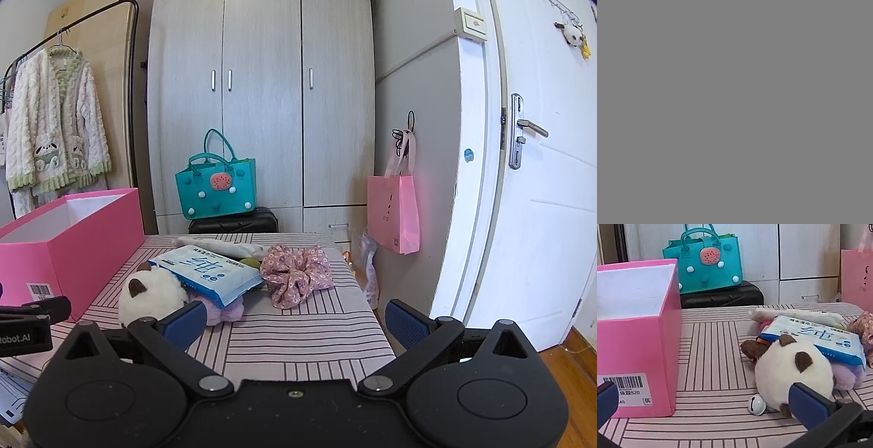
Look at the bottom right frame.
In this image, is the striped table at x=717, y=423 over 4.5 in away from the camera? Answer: Yes.
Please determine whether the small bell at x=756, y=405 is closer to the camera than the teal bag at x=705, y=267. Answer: Yes.
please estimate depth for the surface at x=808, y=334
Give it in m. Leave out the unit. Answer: 0.299
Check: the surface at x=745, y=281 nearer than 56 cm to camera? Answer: No.
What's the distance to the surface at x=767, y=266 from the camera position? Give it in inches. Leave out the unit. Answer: 47.0
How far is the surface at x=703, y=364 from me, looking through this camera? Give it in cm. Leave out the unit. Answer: 33.6
